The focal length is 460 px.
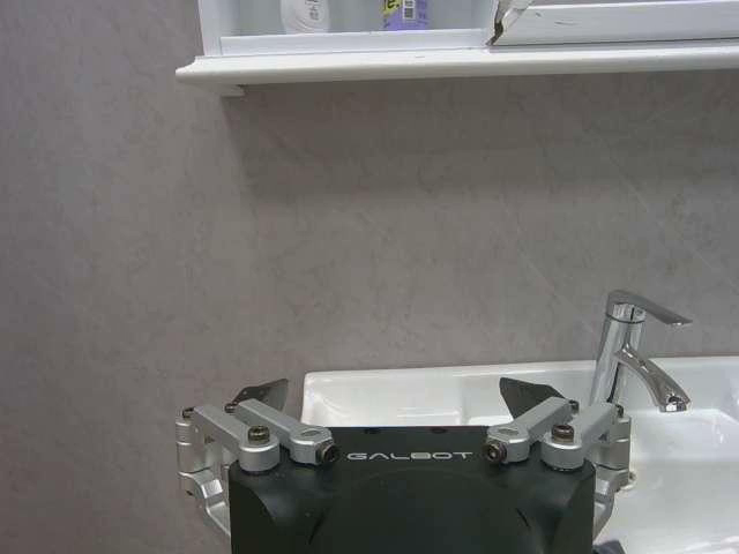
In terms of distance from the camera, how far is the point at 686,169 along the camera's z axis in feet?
1.870

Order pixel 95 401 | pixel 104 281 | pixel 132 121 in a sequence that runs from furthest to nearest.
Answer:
pixel 95 401, pixel 104 281, pixel 132 121

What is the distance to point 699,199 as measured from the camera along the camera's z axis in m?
0.582

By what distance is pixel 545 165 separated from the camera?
1.855ft

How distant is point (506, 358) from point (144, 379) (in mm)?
513

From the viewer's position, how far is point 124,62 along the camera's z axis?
0.526m

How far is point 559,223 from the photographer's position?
587mm

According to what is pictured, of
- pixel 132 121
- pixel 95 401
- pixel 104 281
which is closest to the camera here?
pixel 132 121

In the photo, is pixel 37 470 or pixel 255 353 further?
pixel 37 470

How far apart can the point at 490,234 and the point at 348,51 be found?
0.932ft

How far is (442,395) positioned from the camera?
2.028ft

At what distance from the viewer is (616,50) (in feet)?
1.403

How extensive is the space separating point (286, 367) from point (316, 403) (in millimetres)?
71

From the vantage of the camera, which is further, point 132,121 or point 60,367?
point 60,367

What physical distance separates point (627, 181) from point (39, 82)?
72.4 centimetres

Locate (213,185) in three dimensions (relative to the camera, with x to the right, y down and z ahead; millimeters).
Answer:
(-197, -123, 566)

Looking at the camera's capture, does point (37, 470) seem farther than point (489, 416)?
Yes

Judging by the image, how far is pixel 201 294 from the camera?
608 mm

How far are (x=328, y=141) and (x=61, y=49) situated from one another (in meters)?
0.322

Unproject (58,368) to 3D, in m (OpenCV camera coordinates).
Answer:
(-0.442, 0.121, 0.640)

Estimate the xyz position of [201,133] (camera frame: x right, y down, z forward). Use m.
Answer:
(-0.205, -0.182, 0.548)

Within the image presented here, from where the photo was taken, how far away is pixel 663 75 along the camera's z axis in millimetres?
537

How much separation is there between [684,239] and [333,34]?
512 millimetres
